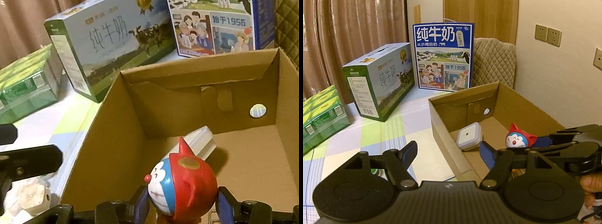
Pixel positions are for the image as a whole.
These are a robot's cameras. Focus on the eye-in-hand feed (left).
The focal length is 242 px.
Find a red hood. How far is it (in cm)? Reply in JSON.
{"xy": [183, 190], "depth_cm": 12.2}
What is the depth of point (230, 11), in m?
0.41
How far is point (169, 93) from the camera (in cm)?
32.2
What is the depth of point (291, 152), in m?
0.29
